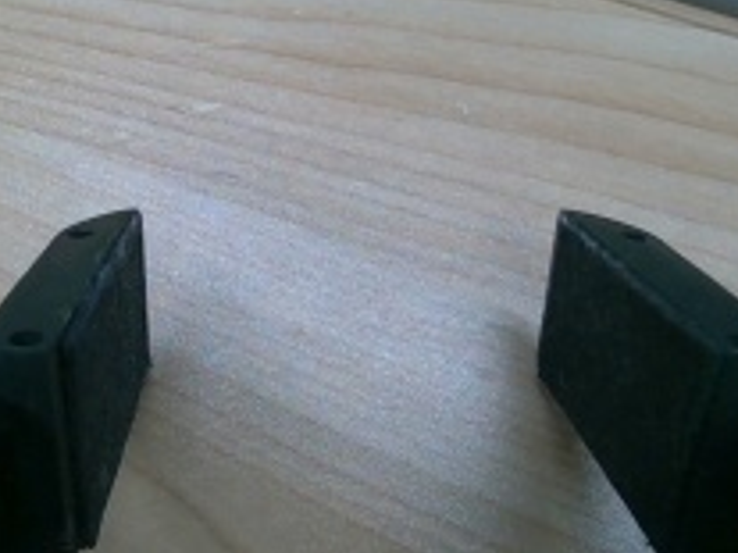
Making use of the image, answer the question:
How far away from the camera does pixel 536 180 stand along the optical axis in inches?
4.90

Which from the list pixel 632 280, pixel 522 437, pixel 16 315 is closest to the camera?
pixel 16 315

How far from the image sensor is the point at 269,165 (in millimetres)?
122

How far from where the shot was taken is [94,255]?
0.073 meters

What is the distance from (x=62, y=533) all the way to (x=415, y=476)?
0.051m

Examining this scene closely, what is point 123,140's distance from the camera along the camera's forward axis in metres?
0.123

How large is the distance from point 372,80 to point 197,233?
0.135 feet

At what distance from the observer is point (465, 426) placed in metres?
0.105

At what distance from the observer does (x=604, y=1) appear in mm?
144

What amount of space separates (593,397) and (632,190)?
0.048 metres

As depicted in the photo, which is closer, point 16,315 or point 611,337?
point 16,315

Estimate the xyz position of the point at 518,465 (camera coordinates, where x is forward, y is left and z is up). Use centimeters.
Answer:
(10.4, -1.9, -2.4)

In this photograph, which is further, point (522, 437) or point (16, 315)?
point (522, 437)

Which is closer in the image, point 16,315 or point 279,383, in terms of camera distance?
point 16,315

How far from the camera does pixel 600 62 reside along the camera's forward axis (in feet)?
0.449

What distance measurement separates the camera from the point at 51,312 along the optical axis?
0.062m

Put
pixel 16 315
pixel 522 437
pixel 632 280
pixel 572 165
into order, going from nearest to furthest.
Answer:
pixel 16 315, pixel 632 280, pixel 522 437, pixel 572 165

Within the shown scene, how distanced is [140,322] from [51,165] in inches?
1.43

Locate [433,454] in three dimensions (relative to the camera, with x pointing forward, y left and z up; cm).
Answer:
(10.3, -0.8, -2.3)

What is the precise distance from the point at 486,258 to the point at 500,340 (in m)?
0.013

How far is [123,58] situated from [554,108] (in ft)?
0.244

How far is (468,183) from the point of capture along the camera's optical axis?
4.86 inches

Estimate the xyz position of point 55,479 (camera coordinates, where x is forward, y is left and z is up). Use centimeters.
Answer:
(6.0, 2.5, -1.6)
